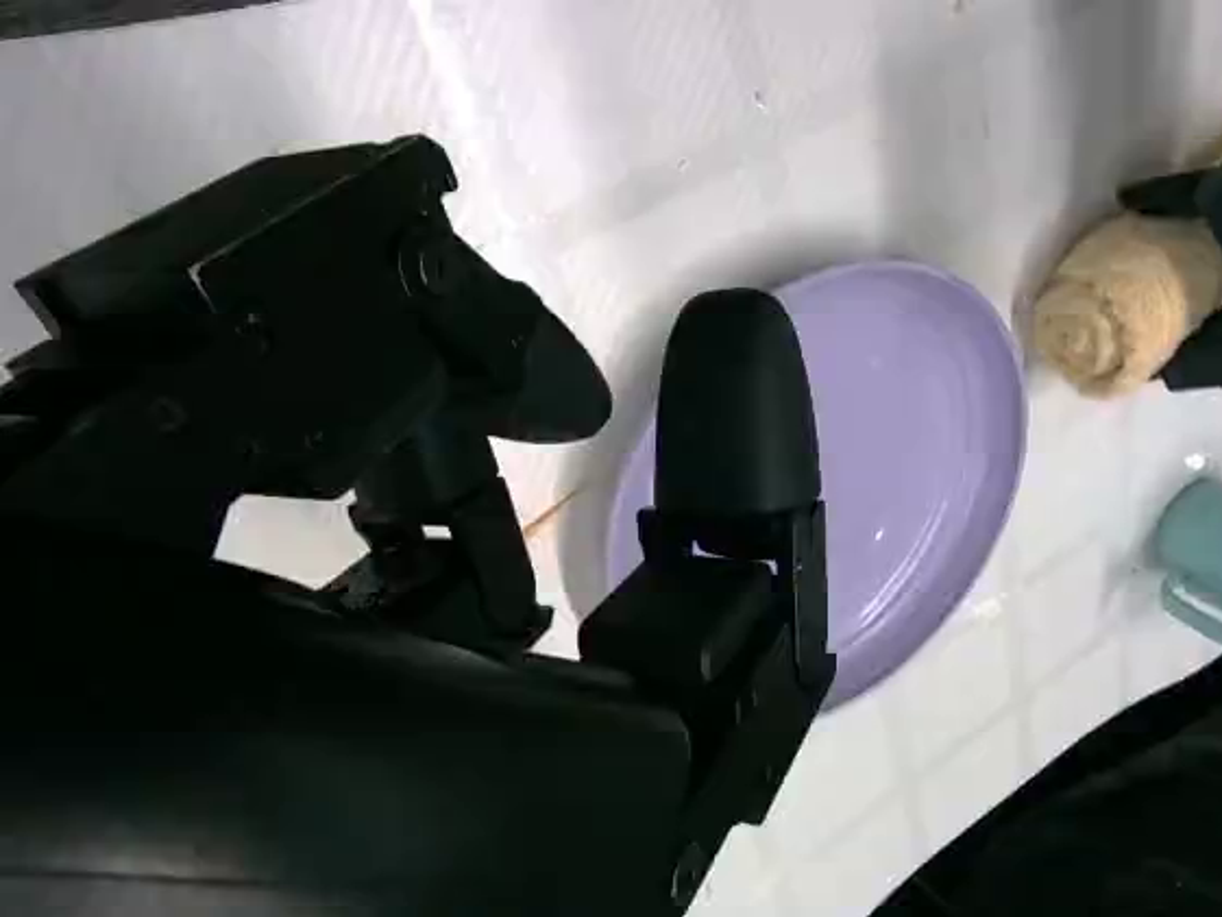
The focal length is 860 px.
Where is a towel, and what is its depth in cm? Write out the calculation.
Pixel: (1107, 303)
Endpoints: (1074, 245), (1178, 348)
Apparent size = sqrt((1178 - 1074)**2 + (348 - 245)**2) = 146 px
Real size ~ 5.5 cm
Distance = focal length * real size / apparent size = 860 * 5.5 / 146 = 32.4 cm
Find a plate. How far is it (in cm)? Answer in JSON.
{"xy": [915, 456], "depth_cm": 34.3}
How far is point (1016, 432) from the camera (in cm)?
34.5
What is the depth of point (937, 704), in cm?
42.3
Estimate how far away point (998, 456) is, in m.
0.351
